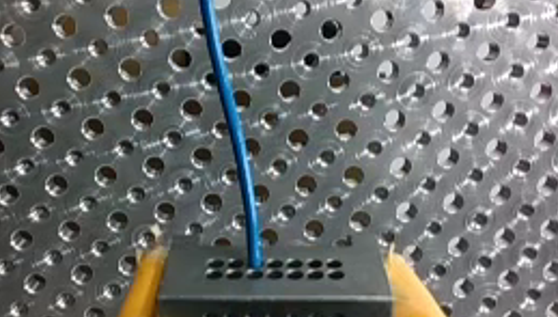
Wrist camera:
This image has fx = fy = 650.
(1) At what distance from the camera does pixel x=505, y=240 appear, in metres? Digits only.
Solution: 0.285
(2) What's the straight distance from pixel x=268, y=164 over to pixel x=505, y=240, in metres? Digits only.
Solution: 0.110
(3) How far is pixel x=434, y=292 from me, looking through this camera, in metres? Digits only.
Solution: 0.286
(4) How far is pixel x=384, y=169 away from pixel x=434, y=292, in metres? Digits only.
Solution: 0.062
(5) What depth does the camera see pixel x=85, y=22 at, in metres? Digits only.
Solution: 0.248
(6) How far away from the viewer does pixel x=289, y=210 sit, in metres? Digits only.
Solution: 0.275
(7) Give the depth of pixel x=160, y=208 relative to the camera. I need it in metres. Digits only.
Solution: 0.271
